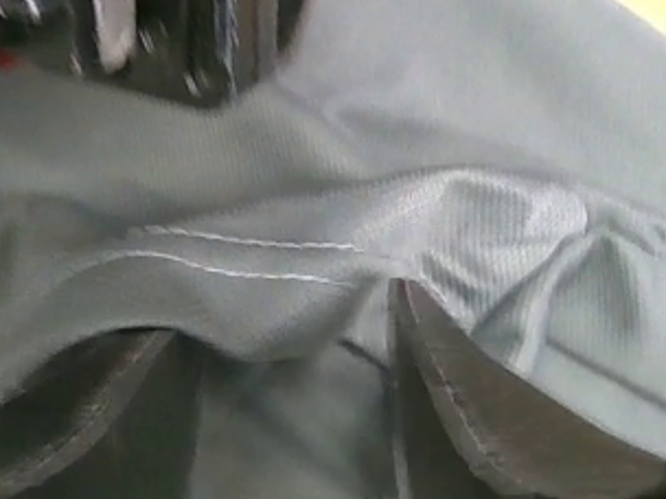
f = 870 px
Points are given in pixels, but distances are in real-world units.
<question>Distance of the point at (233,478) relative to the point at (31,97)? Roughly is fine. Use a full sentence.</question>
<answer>In the real scene, the point at (31,97) and the point at (233,478) are separated by 0.09 m, point to point.</answer>
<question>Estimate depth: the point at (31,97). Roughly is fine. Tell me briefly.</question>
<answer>The point at (31,97) sits 0.18 m from the camera.</answer>
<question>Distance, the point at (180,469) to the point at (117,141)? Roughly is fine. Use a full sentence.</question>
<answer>The Euclidean distance from the point at (180,469) to the point at (117,141) measures 0.08 m.</answer>
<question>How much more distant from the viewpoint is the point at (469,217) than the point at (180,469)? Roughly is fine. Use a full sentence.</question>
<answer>In this image, the point at (469,217) is behind the point at (180,469) by roughly 0.06 m.</answer>
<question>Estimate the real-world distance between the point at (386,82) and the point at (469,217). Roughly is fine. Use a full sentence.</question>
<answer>The direct distance between the point at (386,82) and the point at (469,217) works out to 0.04 m.</answer>
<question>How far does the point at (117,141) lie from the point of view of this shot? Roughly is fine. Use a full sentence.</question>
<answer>In camera coordinates, the point at (117,141) has a depth of 0.19 m.</answer>
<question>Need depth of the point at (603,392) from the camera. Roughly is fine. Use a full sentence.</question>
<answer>The camera sees the point at (603,392) at a depth of 0.20 m.</answer>
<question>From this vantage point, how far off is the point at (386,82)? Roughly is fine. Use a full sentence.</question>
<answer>In camera coordinates, the point at (386,82) has a depth of 0.20 m.</answer>
